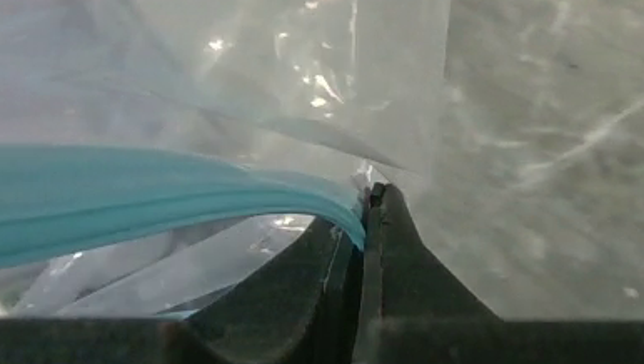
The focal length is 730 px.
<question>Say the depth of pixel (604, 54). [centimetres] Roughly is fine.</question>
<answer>Its depth is about 19 centimetres.</answer>
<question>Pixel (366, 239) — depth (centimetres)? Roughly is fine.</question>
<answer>About 11 centimetres.</answer>
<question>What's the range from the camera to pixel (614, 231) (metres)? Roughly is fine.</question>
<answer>Around 0.21 metres.</answer>
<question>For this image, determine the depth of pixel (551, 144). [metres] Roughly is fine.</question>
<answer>Its depth is about 0.22 metres.</answer>
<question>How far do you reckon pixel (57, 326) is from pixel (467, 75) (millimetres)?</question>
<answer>Straight line: 218 millimetres.</answer>
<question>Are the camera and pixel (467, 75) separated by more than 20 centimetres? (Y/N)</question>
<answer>Y.</answer>
